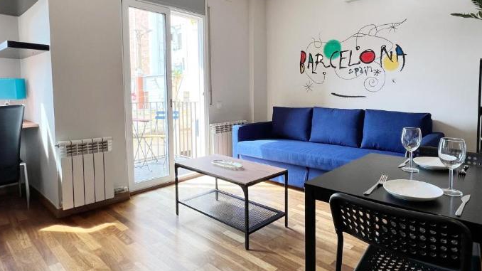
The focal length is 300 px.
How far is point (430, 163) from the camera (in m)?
1.464
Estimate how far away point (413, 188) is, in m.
1.114
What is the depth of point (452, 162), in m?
1.142
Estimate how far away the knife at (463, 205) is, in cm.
99.2
